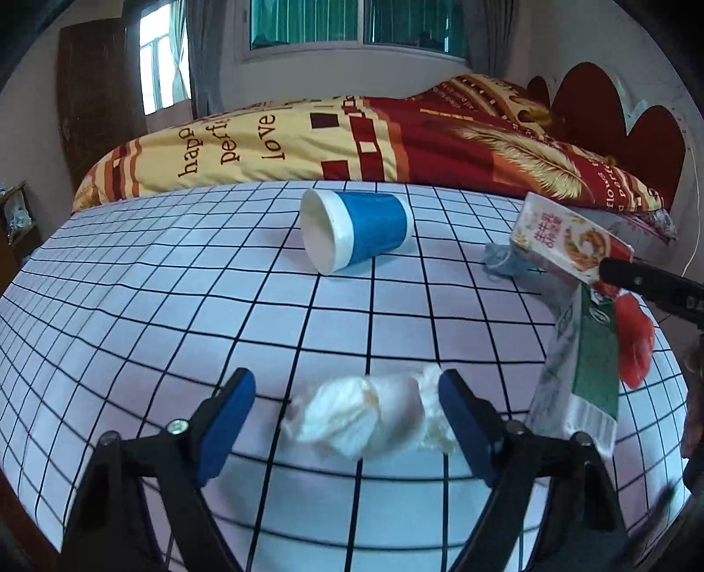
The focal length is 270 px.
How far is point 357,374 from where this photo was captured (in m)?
0.159

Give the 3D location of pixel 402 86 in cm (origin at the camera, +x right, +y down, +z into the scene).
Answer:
(38.5, -140.6, 132.5)

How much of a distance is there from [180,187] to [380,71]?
1636 millimetres

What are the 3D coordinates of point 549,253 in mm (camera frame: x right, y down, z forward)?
(161, -37, 163)

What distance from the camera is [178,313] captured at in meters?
0.194

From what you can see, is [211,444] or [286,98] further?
[286,98]

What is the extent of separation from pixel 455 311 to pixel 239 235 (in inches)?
9.19

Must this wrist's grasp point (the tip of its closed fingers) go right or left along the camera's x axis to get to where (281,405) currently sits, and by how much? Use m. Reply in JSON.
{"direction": "left", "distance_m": 0.035}

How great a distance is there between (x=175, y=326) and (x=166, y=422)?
0.082 m

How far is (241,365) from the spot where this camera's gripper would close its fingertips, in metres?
0.073

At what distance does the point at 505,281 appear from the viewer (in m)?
0.221

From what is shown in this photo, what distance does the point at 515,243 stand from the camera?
18.4 centimetres

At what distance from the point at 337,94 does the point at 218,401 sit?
1922 millimetres

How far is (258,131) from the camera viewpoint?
0.384 m

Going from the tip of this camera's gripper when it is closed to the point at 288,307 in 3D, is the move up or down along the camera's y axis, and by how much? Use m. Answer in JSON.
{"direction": "up", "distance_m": 0.030}

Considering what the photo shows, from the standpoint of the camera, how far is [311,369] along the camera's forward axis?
161 mm

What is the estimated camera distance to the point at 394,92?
4.463 ft

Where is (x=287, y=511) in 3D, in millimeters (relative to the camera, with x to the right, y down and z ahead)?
(-27, 102, 99)

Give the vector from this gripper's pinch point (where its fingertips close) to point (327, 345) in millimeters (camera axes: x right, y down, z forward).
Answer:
(-11, -5, 45)

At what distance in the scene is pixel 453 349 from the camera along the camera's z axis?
0.559 ft

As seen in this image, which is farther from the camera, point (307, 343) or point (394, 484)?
point (307, 343)

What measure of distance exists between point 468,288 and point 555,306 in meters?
0.095

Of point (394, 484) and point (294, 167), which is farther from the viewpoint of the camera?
point (294, 167)

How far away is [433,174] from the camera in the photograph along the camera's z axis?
392mm

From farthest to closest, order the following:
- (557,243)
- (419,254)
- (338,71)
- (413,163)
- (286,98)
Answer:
1. (286,98)
2. (338,71)
3. (413,163)
4. (419,254)
5. (557,243)

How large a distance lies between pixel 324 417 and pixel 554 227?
0.700 ft

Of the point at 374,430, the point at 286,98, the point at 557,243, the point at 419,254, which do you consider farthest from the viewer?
the point at 286,98
